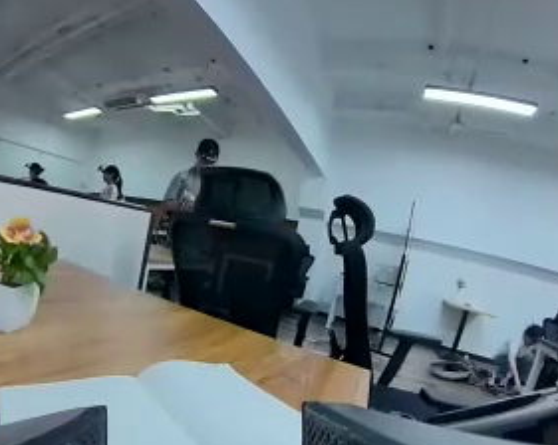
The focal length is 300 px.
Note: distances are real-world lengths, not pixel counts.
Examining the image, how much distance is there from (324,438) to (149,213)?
1.366 meters

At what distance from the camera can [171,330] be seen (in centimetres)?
48.2

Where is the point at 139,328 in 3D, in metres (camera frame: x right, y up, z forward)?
(-0.229, -0.178, 0.444)

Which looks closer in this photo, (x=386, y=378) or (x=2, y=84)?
(x=386, y=378)

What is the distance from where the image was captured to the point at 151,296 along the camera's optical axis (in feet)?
2.232

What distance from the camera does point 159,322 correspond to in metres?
0.511

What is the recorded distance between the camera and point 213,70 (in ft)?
13.449

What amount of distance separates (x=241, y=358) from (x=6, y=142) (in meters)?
5.879

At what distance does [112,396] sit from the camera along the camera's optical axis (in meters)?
0.227

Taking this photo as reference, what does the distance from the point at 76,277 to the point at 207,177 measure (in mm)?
552

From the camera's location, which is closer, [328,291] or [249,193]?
[249,193]

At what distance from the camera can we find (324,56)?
12.501 feet

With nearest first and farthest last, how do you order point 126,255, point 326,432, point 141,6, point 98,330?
point 326,432 → point 98,330 → point 126,255 → point 141,6

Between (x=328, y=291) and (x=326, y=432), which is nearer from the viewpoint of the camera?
(x=326, y=432)

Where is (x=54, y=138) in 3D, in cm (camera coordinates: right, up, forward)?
(-424.1, 181.5, 476.5)

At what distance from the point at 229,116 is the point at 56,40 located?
3004mm

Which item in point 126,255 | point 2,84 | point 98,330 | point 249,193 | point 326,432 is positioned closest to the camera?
point 326,432

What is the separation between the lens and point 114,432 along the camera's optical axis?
0.590 feet

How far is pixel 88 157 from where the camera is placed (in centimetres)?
494.5

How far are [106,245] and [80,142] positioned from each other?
5136mm

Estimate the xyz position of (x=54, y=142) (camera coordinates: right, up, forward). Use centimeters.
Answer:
(-423.8, 173.2, 476.3)

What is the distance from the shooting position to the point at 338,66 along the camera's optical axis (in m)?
3.929

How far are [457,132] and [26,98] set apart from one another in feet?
24.161
